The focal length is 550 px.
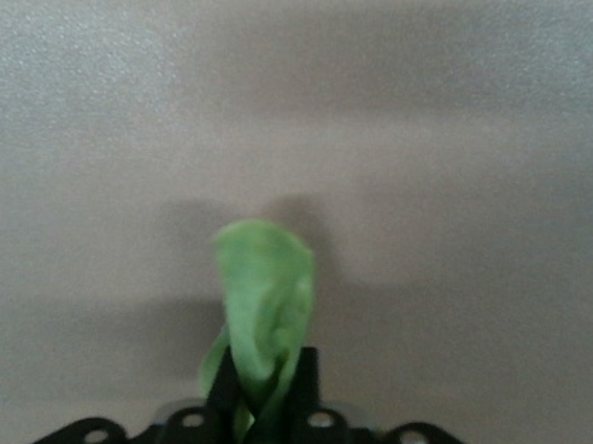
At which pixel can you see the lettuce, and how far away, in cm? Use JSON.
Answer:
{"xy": [261, 301], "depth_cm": 13.9}

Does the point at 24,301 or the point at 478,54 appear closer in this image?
the point at 478,54

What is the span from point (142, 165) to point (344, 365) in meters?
0.09

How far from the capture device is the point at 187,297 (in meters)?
0.18

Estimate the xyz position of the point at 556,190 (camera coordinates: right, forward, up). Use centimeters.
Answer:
(8.1, 16.9, 1.0)

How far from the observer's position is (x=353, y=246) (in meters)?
0.17

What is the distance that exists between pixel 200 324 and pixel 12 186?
7.1cm

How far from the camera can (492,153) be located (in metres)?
0.17

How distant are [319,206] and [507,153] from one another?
5.9cm

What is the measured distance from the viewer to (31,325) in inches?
7.05

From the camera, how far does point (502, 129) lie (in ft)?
0.54

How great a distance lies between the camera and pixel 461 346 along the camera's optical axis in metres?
0.18

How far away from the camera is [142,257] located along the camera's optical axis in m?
0.17

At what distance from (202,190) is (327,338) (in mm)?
63

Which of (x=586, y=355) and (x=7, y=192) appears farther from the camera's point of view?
(x=586, y=355)

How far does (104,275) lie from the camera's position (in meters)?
0.17

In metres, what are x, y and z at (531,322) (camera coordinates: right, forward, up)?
(0.078, 0.182, -0.033)
